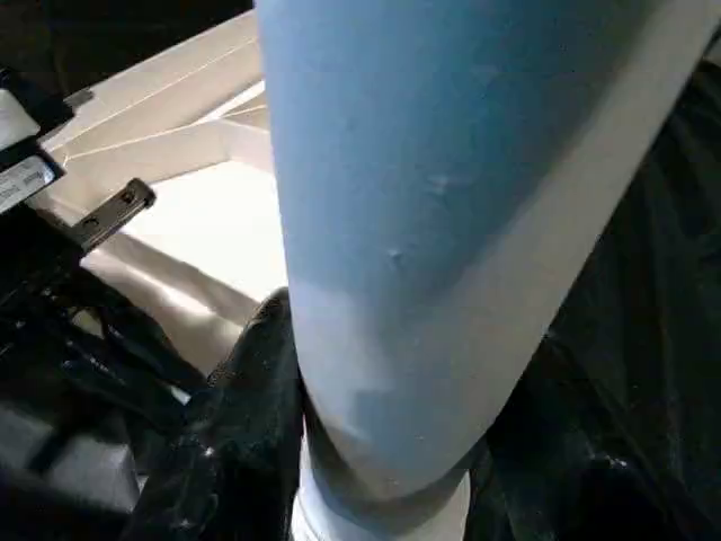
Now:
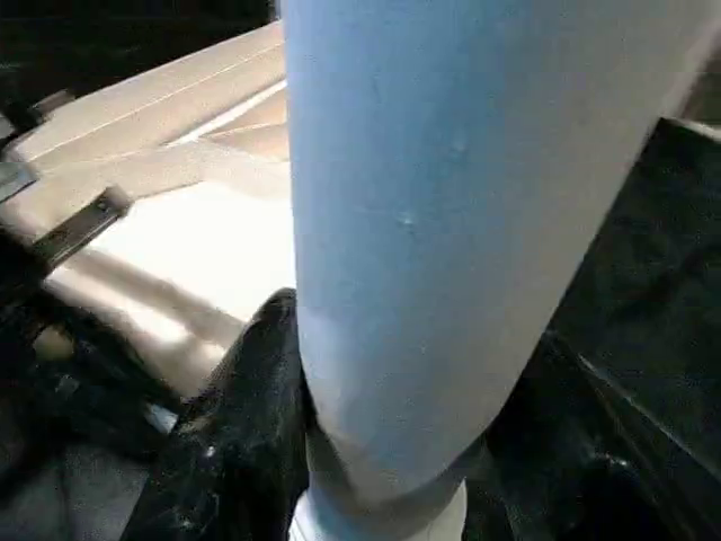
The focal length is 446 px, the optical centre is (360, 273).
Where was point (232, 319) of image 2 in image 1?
[250, 301]
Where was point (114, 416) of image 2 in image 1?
[140, 390]
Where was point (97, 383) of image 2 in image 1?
[123, 360]
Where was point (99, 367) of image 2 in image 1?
[125, 346]
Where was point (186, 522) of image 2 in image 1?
on the gripper
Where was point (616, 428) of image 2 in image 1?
on the gripper
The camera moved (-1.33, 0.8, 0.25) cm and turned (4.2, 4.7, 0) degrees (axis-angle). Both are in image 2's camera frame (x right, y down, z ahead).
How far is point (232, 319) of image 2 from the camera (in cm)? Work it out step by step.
In image 1: (250, 301)
Lens distortion: small
With the camera's turn undone = (250, 301) rotated by (-4.2, -4.7, 0) degrees = (209, 335)
Parallax in x = 209 - 232 = -23 px
Pixels from centre = 209 - 360 = -151 px
Depth = (focal length * move right - pixels from centre * move ahead) / parallax = (446 * (-1.33) - (-151) * 0.25) / (-23) = (-593.18 - (-37.75)) / (-23) = -555.43 / (-23) = 24.1 cm
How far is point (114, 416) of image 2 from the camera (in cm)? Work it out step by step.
In image 1: (140, 390)
Lens distortion: small
With the camera's turn undone = (140, 390) rotated by (-4.2, -4.7, 0) degrees = (87, 432)
Parallax in x = 87 - 114 = -27 px
Pixels from centre = 87 - 360 = -273 px
Depth = (focal length * move right - pixels from centre * move ahead) / parallax = (446 * (-1.33) - (-273) * 0.25) / (-27) = (-593.18 - (-68.25)) / (-27) = -524.93 / (-27) = 19.4 cm
